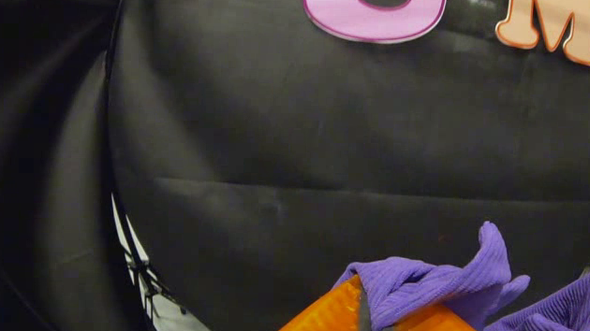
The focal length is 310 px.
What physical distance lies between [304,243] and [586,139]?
62.8 cm

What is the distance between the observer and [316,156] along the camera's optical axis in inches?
19.10

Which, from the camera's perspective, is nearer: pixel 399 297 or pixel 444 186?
pixel 399 297

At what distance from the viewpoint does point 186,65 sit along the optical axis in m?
0.455

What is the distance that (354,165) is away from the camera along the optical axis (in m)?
0.485

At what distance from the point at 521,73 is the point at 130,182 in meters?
0.750

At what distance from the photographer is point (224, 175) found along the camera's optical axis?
0.493 metres

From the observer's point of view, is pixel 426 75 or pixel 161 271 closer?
pixel 426 75

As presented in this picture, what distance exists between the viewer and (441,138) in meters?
0.459

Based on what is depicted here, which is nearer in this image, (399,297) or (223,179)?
(399,297)

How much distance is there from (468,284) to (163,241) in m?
0.552

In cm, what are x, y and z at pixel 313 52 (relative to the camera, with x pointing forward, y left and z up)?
(44.4, -2.2, 20.2)

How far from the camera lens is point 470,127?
44.6 centimetres

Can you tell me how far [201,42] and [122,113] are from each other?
0.202m

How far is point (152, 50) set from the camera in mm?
448

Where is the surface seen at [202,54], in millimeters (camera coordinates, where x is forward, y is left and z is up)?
(450, 163, 198)

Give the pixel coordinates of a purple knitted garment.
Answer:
(435,285)

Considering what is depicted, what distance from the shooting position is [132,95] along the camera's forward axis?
1.522 ft
